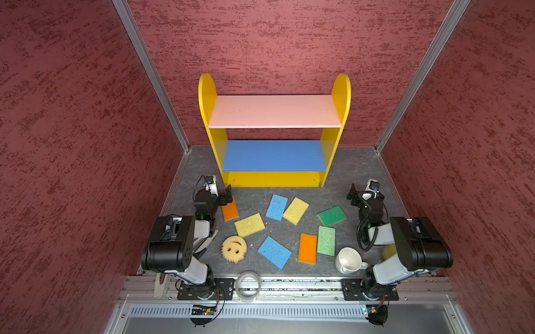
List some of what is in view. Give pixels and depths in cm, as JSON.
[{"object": "orange sponge", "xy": [308, 245], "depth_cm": 85.0}, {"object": "yellow smiley face sponge", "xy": [235, 245], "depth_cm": 82.7}]
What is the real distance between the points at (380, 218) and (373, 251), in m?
0.23
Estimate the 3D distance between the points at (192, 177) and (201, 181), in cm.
6.6
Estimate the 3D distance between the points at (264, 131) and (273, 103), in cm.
36.3
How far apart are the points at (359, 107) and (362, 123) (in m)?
0.12
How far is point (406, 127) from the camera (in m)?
1.03
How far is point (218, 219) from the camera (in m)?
0.93
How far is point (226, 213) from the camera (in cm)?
94.3
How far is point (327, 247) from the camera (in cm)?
84.2
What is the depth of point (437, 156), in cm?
83.8
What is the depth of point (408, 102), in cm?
101.3
